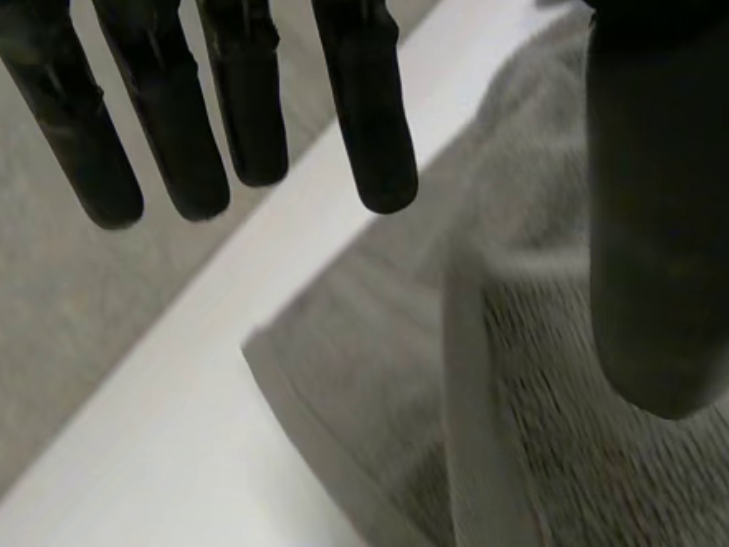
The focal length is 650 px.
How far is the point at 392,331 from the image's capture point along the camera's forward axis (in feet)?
1.004

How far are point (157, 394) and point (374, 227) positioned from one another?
0.231m

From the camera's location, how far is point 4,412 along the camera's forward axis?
55.5 centimetres

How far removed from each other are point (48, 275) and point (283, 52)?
0.309 meters

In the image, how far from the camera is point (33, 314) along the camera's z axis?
1.840 feet

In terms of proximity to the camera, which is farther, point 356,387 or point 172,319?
point 172,319

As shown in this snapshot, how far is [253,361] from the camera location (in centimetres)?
37.9

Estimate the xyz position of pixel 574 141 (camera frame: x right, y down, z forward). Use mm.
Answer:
(89, -56, 280)

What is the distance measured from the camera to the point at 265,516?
31.2 centimetres

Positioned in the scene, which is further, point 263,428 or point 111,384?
point 111,384

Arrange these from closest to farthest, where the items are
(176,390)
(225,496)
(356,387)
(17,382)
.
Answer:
1. (356,387)
2. (225,496)
3. (176,390)
4. (17,382)

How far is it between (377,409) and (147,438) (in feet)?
0.817

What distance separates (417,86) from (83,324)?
373 millimetres

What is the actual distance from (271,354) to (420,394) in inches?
5.11

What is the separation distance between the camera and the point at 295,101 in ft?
2.185

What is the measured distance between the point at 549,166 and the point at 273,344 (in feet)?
0.607

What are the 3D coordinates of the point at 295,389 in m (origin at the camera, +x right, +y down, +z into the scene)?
(-0.035, 0.059, 0.327)

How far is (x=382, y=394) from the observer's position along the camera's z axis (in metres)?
0.278

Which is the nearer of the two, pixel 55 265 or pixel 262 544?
pixel 262 544

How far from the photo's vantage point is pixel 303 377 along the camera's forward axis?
330 millimetres

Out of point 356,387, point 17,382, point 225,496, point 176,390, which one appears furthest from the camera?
point 17,382

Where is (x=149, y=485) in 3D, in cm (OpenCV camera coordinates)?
(-13.9, 13.7, 40.8)

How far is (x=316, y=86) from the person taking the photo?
0.675 m
